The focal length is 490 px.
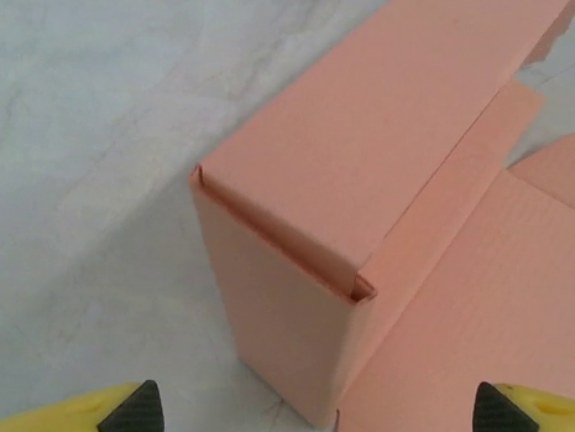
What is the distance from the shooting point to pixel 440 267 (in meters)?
0.20

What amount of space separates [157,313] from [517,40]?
149 millimetres

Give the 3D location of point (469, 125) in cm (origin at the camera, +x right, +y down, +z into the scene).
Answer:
(3.5, -1.7, 9.1)

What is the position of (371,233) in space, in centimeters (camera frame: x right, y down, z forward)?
(1.4, 0.3, 7.9)

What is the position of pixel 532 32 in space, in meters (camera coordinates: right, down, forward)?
(0.055, -0.041, 0.106)

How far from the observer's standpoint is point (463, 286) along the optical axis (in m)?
0.19

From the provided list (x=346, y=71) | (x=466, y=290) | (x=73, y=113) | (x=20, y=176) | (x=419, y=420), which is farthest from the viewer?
(x=73, y=113)

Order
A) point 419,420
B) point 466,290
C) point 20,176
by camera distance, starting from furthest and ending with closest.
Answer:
point 20,176, point 466,290, point 419,420

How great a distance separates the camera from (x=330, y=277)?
0.08 metres

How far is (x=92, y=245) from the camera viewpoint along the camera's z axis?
0.20 metres

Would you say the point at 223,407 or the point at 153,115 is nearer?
the point at 223,407

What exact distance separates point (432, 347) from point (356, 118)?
0.380 feet

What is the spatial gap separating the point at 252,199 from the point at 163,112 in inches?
6.82

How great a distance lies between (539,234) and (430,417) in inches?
3.83

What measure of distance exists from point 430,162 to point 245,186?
34 mm

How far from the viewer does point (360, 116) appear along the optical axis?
3.74 inches

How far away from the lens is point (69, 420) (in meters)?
0.07

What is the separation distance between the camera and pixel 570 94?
25.9 cm

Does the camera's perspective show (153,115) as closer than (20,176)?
No

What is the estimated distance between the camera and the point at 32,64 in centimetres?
26.0

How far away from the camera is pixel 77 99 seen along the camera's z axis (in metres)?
0.25

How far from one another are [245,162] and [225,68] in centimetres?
18.6

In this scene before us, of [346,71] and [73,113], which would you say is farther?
[73,113]
